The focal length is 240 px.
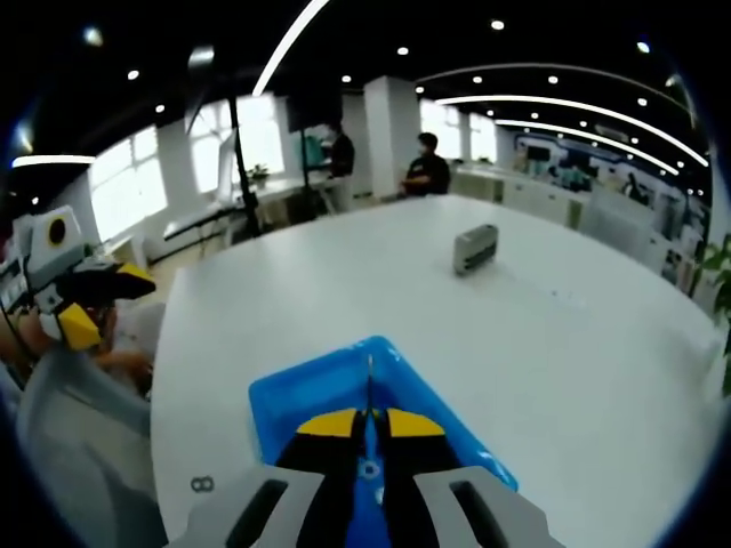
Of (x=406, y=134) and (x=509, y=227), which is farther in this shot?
(x=406, y=134)

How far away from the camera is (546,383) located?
193mm

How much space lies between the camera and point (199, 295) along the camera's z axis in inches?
15.84

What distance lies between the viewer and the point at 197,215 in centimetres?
68.3

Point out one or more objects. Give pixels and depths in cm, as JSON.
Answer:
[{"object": "table", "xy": [342, 287], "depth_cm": 38.6}]

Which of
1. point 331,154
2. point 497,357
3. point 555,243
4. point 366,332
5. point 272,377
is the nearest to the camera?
point 272,377

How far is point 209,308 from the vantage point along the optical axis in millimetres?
357

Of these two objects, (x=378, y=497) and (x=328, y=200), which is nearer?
(x=378, y=497)

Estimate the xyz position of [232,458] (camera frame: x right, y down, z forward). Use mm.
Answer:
(-121, 148, 150)

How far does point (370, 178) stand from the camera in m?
4.260

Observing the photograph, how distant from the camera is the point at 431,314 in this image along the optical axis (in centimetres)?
31.2

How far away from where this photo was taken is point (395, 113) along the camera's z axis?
3006 millimetres

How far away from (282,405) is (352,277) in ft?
0.860

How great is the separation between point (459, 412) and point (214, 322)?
0.356m

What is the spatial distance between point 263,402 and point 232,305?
26.0 centimetres

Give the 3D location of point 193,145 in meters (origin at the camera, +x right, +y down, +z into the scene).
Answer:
(-2.674, -2.218, 2.453)

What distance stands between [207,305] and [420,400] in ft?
1.288

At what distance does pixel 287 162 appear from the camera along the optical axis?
136.37 inches
